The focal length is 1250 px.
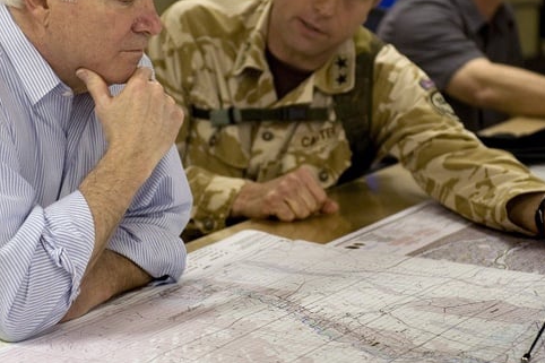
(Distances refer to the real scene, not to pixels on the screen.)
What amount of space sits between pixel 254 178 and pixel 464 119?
112cm

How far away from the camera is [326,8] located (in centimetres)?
235

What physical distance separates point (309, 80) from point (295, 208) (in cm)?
40

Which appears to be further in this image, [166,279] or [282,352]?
[166,279]

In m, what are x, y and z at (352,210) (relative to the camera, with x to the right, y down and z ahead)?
(0.14, 0.05, 2.26)

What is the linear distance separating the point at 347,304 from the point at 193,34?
95 cm

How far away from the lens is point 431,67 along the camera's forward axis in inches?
132

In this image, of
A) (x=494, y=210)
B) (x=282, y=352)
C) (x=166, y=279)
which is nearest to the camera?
(x=282, y=352)

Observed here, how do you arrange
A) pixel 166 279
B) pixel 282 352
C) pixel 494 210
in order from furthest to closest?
pixel 494 210
pixel 166 279
pixel 282 352

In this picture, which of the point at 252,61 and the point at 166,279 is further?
the point at 252,61

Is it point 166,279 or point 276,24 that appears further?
point 276,24

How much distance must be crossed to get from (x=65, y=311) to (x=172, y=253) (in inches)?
9.8

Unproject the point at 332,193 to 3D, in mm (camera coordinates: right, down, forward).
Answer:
(116, 24, 2404)

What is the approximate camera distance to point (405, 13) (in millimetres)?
3431

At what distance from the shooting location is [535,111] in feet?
10.5

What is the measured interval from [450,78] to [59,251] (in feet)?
6.42

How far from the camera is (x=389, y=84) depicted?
248 cm

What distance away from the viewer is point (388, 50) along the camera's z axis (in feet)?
8.35

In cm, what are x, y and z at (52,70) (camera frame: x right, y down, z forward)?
(-29, -15, 166)

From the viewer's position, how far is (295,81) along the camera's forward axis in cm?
251

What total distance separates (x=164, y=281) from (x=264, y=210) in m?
0.41

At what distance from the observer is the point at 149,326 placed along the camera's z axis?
5.26 ft

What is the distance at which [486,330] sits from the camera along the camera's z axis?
160 cm
